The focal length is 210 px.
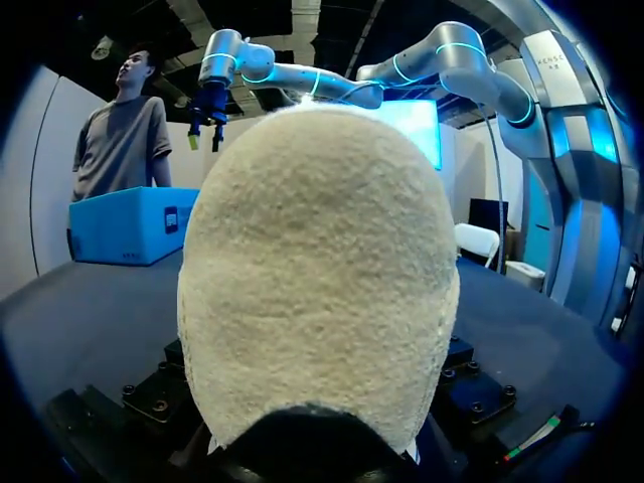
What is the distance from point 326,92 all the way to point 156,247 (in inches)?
25.41

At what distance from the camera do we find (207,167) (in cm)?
229.2

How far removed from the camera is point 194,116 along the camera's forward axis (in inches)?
14.84

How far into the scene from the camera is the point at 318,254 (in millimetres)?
42

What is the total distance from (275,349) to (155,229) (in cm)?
40.9

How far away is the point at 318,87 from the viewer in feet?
1.760

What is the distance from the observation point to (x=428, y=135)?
1460 mm

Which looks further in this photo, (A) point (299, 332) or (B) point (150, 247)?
(B) point (150, 247)

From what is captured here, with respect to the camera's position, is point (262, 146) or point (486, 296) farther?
point (486, 296)

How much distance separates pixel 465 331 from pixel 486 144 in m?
3.331

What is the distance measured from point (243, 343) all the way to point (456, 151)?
112.64 inches

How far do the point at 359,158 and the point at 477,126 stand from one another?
11.905 feet

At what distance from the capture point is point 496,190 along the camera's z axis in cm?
205.9

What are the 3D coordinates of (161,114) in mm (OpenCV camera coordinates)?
(-687, -571, 589)

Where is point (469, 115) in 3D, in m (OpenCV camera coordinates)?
(2.537, -2.232, 2.434)

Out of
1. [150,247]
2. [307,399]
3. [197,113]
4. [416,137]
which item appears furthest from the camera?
[416,137]

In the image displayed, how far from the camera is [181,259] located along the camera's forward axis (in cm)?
34.7

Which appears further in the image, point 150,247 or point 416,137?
point 416,137

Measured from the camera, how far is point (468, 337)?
5.62 inches

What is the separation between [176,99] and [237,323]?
524.3 centimetres

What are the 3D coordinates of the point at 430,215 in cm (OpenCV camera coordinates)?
(2.6, -0.7, 4.6)

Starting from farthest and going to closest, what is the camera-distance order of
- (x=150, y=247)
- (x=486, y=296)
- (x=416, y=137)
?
(x=416, y=137), (x=150, y=247), (x=486, y=296)

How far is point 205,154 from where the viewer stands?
223.7 cm
